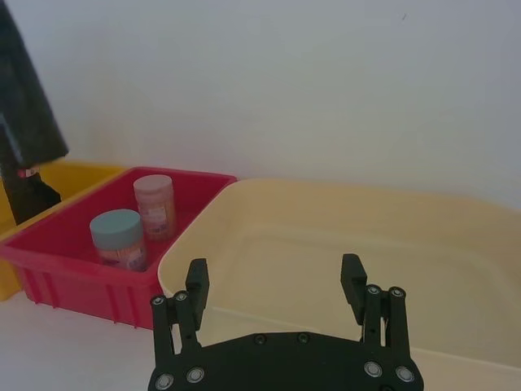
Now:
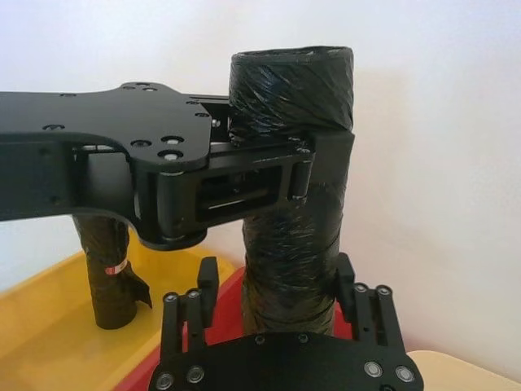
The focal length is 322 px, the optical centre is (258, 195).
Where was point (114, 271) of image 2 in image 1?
[25, 174]
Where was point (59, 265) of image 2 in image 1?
out of view
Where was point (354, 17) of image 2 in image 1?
out of view
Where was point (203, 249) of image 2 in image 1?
[102, 165]
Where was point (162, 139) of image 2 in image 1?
out of view
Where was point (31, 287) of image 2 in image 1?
out of view
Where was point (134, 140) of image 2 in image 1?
out of view
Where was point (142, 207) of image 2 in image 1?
on the gripper
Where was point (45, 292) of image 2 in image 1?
out of view
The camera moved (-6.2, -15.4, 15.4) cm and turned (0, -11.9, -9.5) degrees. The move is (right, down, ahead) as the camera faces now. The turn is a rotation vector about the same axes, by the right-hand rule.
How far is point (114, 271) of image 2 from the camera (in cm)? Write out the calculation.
Same point in image 1: (25, 174)
Lens distortion: small
Corrected for the turn = (25, 174) rotated by (0, 11.9, 9.5) degrees = (120, 148)
Parallax in y = 148 - 271 = -123 px
Pixels from centre = 148 - 195 = -47 px
Depth = (focal length * move down - pixels from centre * move ahead) / parallax = (322 * (-15.4) - (-47) * 15.4) / (-123) = (-4958.8 - (-723.8)) / (-123) = -4235 / (-123) = 34.4 cm
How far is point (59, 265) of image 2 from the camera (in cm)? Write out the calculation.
Same point in image 1: out of view, so can't triangulate
Depth by eye ~ 36.8 cm
